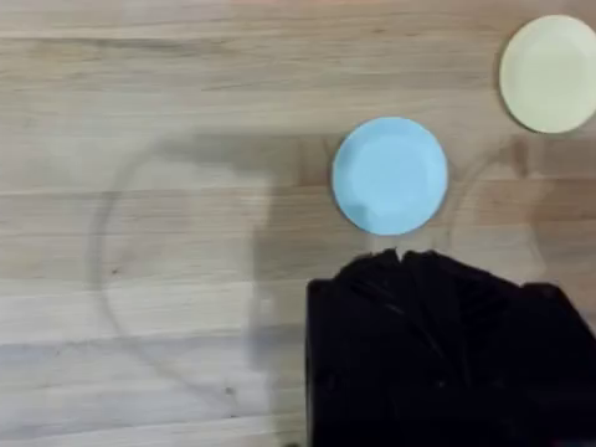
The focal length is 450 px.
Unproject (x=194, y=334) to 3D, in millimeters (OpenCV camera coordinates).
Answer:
(-101, 108, 439)

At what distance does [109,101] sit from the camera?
41.5 centimetres

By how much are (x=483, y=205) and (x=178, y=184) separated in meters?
0.30

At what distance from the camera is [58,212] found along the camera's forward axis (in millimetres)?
416

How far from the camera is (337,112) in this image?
43.8cm

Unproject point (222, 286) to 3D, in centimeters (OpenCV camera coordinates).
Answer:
(-7.3, 6.1, 43.8)

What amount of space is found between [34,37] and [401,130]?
346mm

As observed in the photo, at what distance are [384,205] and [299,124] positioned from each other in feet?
0.37

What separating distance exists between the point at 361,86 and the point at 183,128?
0.18 meters

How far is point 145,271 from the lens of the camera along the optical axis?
0.43 meters

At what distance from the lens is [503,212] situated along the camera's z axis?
466 mm

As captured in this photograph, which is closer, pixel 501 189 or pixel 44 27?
pixel 44 27

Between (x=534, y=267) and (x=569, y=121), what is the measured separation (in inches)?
6.00

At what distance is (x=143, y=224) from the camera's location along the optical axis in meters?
0.43

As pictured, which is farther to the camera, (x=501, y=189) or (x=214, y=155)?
(x=501, y=189)

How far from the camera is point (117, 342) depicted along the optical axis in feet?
1.41

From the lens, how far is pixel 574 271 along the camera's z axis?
0.48 m

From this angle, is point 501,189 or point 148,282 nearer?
point 148,282

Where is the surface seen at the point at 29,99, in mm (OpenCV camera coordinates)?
(-242, -111, 407)

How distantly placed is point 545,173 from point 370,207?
0.19 metres

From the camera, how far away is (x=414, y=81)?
1.457ft
